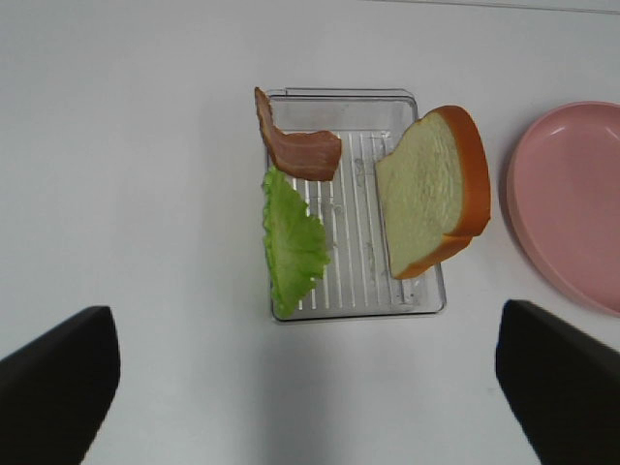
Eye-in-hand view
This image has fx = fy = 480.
Range to pixel (427, 222)? (in cm) No need to be exact.

34

Pixel (601, 372) is how far from the camera? (in cm) No need to be exact.

8

Estimate depth: pixel (590, 382). (in cm) No need to be exact.

9

What is the Euclidean distance between pixel (215, 344) and pixel (447, 213)? (in cm) No need to be exact.

20

From the camera, how far is pixel (215, 344)? (in cm) No need to be exact.

37

Give me the depth of pixel (524, 287). (in cm) No need to be exact.

43

Where along the depth axis is pixel (447, 213), counting from the camera? (in cm) No need to be exact.

32

